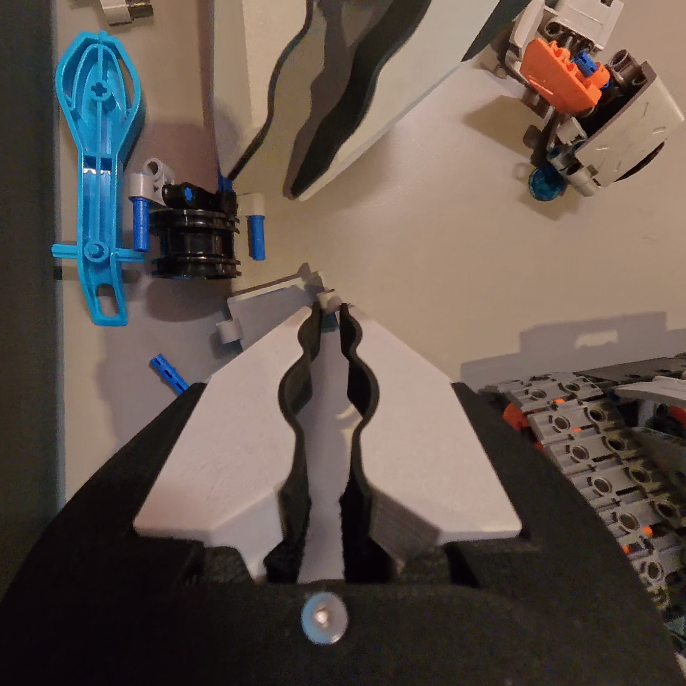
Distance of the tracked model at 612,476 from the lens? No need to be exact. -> ~141mm.
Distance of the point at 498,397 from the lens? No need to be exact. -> ~182mm.
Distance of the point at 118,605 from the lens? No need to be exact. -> ~53mm.
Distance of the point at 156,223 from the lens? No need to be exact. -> ~125mm.
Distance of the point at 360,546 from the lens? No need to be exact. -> ~182mm.
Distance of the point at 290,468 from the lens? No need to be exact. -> ~73mm.
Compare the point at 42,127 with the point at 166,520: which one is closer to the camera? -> The point at 166,520.
